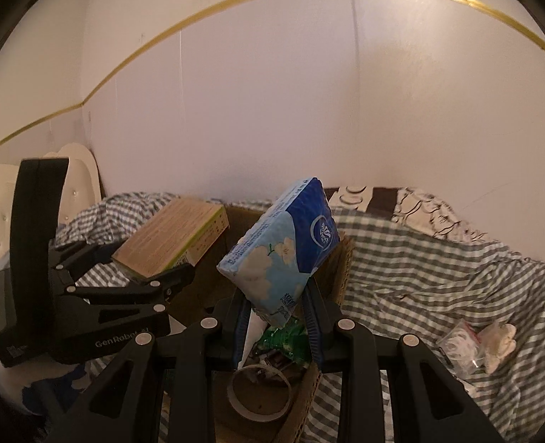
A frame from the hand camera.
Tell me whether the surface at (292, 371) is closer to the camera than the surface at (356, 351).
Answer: nope
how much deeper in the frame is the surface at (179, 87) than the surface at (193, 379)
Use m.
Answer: 0.371 m farther.
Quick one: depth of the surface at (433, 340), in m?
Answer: Depth: 0.247 m.
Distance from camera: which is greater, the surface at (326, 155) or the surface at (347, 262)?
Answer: The surface at (326, 155).
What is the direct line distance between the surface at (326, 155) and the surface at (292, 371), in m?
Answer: My estimate is 0.347 m.
